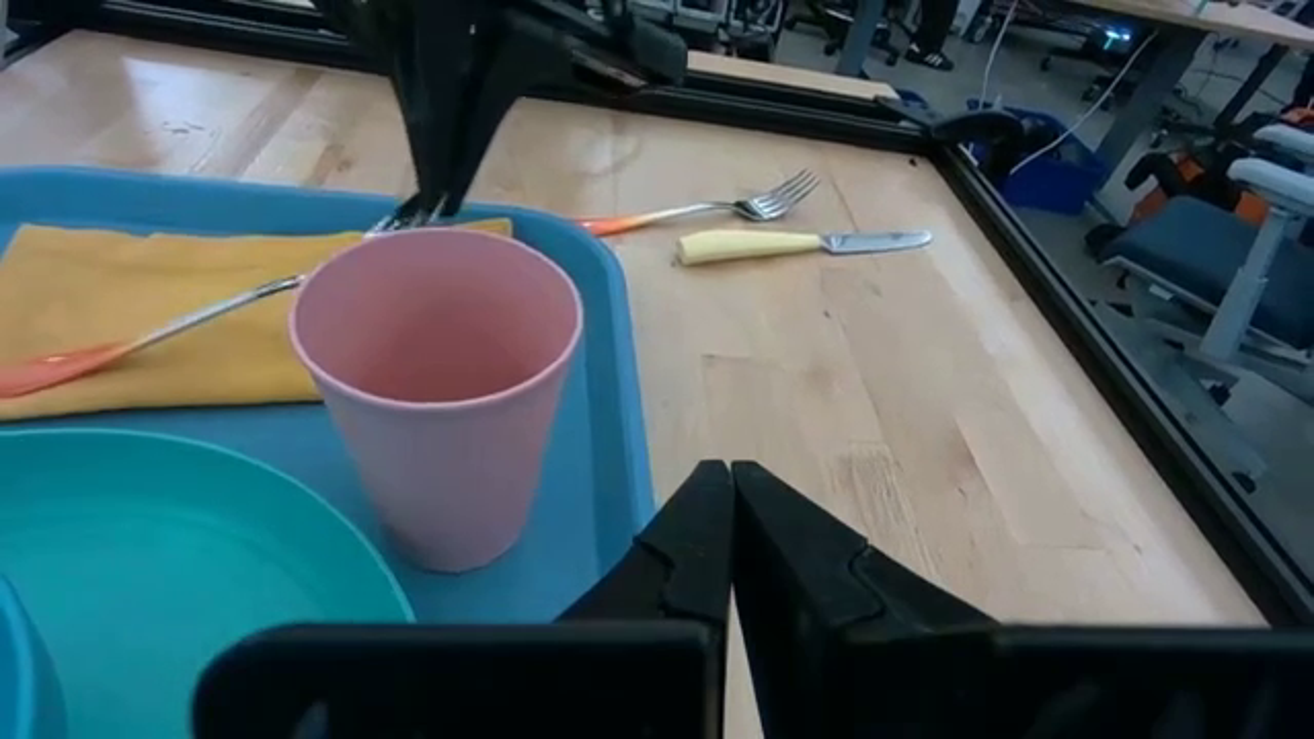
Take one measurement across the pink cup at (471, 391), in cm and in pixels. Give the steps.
Actual span ≈ 10.6 cm
Edge pixels: (393, 235), (529, 507)
Apparent span = √((529 − 393)² + (507 − 235)²) = 304 px
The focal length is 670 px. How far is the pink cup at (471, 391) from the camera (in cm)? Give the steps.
Depth = focal length × actual span ÷ apparent span = 670 × 10.6 ÷ 304 = 23.4 cm
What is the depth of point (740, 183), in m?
0.532
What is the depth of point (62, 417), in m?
0.274
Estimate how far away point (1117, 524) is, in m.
0.338
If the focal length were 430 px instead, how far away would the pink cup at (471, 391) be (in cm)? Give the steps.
Depth = focal length × actual span ÷ apparent span = 430 × 10.6 ÷ 304 = 15.0 cm
